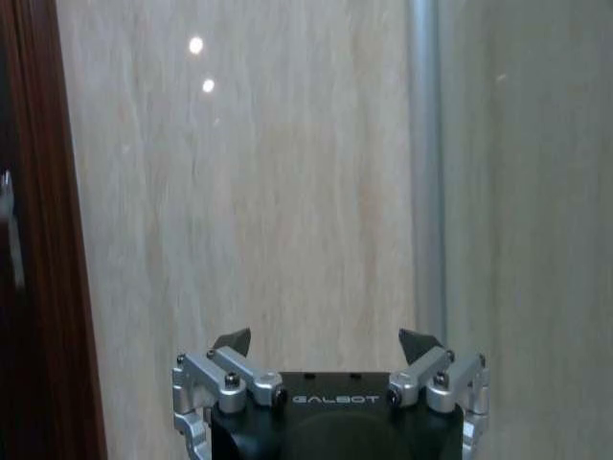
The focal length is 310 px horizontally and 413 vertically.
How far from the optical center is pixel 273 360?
47.8 cm
